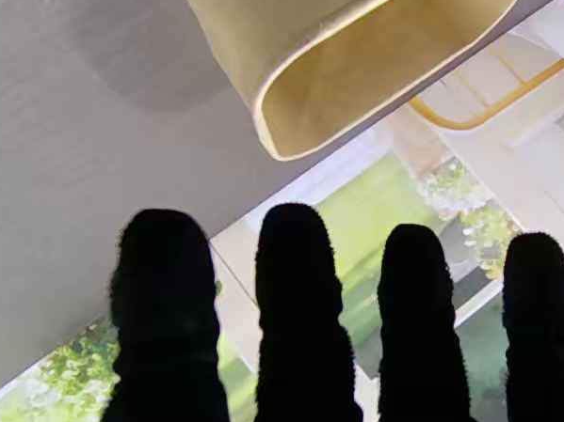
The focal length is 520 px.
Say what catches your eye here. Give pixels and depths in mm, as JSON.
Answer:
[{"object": "box", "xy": [356, 9], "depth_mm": 188}]

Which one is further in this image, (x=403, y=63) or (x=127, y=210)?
(x=127, y=210)

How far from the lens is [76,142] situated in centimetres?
26.8

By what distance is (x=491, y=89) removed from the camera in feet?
1.806

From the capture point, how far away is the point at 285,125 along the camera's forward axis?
0.881ft

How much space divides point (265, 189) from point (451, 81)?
241 mm

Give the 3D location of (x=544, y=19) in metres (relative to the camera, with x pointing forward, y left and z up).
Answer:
(0.568, -0.308, 0.230)

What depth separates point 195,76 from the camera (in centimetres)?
27.8

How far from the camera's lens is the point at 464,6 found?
29.2cm

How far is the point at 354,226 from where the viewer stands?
52.4 cm

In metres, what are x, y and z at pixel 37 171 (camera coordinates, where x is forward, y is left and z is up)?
(0.271, 0.109, 0.017)

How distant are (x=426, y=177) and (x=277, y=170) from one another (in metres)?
0.159

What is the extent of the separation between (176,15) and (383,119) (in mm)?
362

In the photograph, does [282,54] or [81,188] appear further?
[81,188]

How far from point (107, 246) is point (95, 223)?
0.172 ft

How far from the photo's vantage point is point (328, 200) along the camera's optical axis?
535mm

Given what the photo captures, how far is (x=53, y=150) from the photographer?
0.263m

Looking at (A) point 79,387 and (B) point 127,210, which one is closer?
(B) point 127,210
